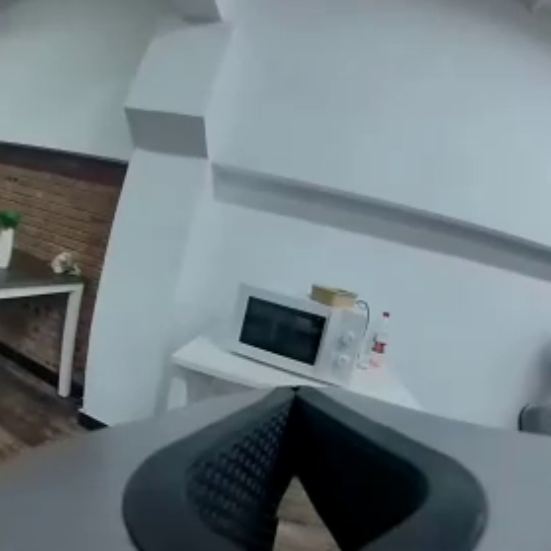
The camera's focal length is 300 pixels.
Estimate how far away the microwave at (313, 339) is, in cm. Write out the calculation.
Actual size ≈ 43.4 cm
Edges: (232, 318), (360, 351)
Apparent size = sqrt((360 - 232)^2 + (351 - 318)^2) = 132 px
Depth = focal length * actual size / apparent size = 300 * 43.4 / 132 = 98.6 cm
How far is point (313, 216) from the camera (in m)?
1.442
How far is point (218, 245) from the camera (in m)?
1.454
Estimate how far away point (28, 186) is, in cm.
157.9
